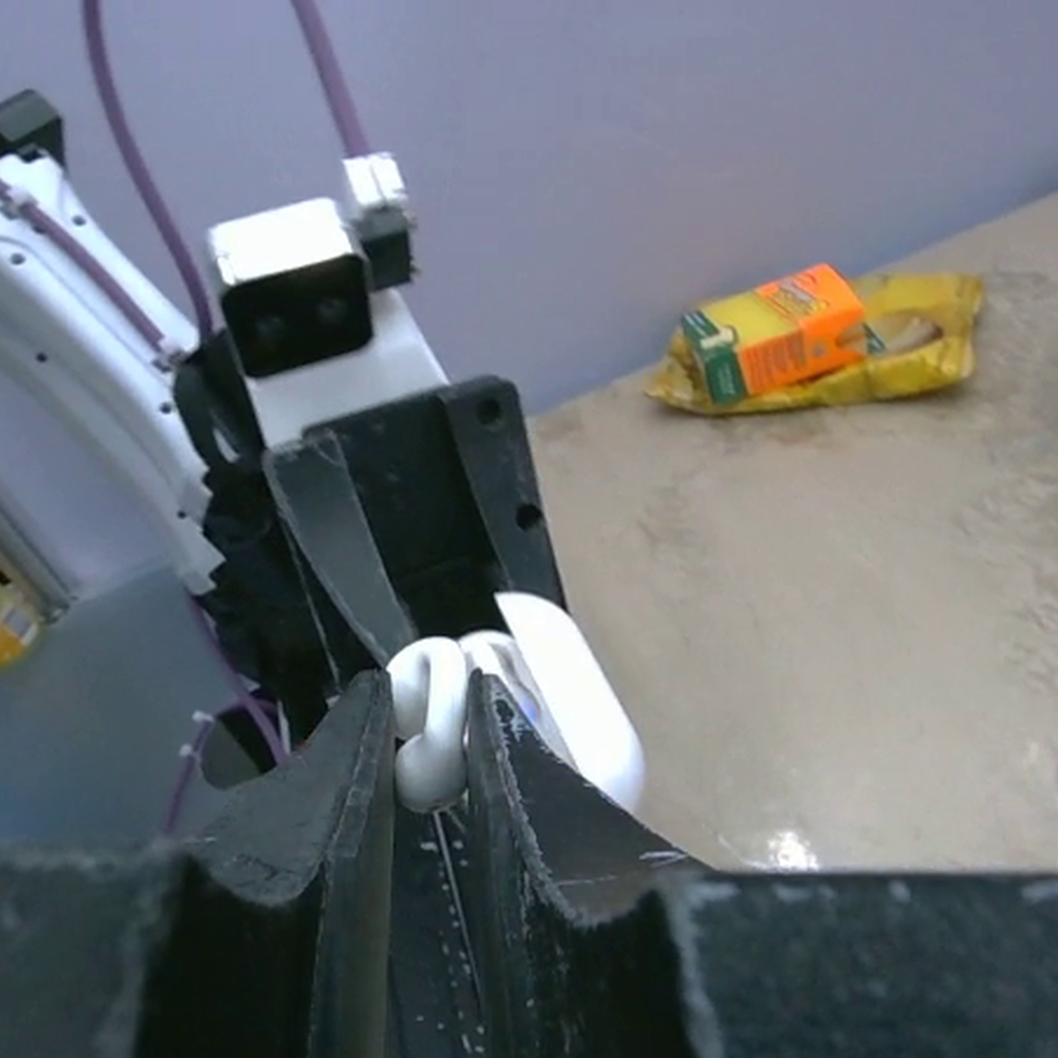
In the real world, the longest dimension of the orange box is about 5 in.
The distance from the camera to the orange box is 26 in.
